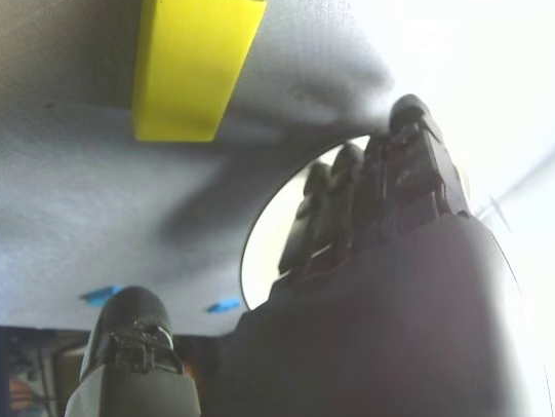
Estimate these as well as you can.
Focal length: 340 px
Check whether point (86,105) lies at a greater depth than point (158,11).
yes

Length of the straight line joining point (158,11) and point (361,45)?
3.6 in

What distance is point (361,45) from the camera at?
5.8 in

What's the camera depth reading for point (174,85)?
4.5 in

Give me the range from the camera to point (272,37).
5.1 in

